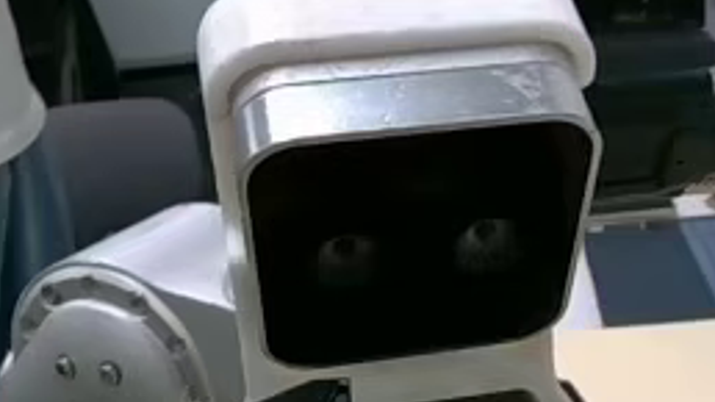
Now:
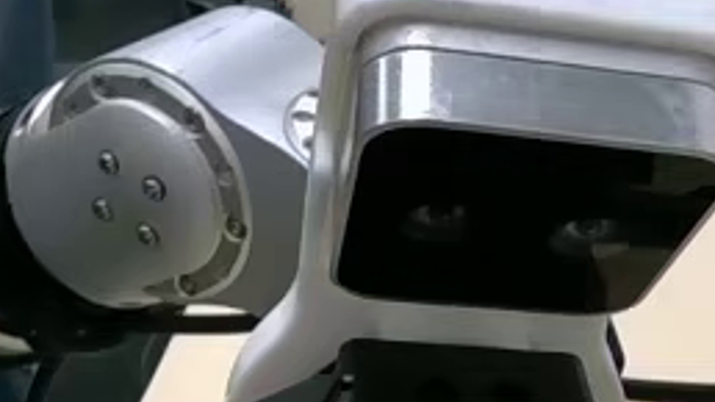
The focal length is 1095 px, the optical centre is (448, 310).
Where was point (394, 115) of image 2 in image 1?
moved
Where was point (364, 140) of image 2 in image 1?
moved
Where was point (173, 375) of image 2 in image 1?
out of view
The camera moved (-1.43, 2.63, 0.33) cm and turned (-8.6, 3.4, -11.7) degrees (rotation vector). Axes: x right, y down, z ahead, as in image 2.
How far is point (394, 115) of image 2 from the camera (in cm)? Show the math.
Same point in image 1: it moved, so can't triangulate
Depth by eye ≈ 10.6 cm
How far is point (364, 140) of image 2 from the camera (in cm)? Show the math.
Same point in image 1: it moved, so can't triangulate
Depth by eye ≈ 10.9 cm
